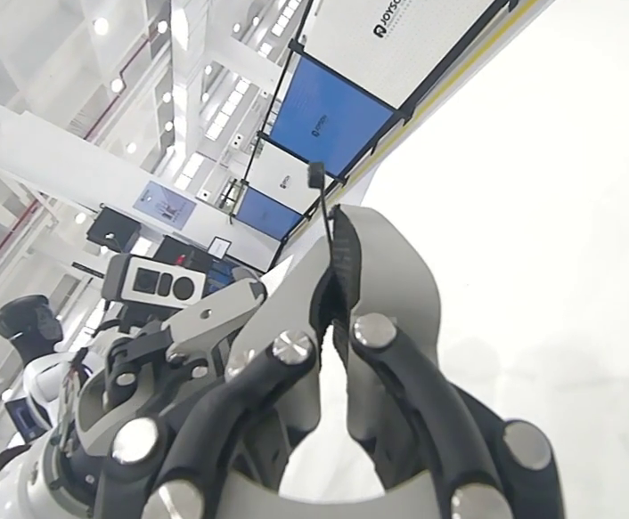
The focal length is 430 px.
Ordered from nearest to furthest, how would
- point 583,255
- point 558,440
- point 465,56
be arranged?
point 558,440, point 583,255, point 465,56

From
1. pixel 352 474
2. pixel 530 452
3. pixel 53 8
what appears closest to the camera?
pixel 530 452

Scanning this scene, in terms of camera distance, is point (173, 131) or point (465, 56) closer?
point (465, 56)

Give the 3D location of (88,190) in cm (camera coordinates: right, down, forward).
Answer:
(-237.7, -77.7, 443.4)

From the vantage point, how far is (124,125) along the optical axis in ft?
19.655

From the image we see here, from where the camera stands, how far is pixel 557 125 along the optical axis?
0.886 feet

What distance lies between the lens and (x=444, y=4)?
220.3 cm

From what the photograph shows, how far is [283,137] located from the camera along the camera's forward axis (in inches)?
156.71

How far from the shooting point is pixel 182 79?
604.8 cm

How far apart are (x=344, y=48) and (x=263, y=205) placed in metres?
2.485

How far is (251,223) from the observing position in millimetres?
5289

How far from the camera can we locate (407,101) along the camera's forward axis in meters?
2.952

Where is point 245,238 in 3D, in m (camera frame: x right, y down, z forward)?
(-0.800, -0.310, 5.165)

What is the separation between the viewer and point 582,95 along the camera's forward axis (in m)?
0.260

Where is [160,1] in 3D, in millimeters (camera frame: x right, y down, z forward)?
(-2131, -3713, 5659)

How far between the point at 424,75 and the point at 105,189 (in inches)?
139.77

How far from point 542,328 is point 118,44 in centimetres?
668.3

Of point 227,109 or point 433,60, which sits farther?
point 227,109

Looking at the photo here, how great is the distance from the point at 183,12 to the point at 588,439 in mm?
6863

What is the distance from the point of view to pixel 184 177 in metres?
6.289

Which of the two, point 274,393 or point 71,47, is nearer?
point 274,393

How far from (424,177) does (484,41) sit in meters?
2.336

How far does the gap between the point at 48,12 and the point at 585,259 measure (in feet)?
19.519
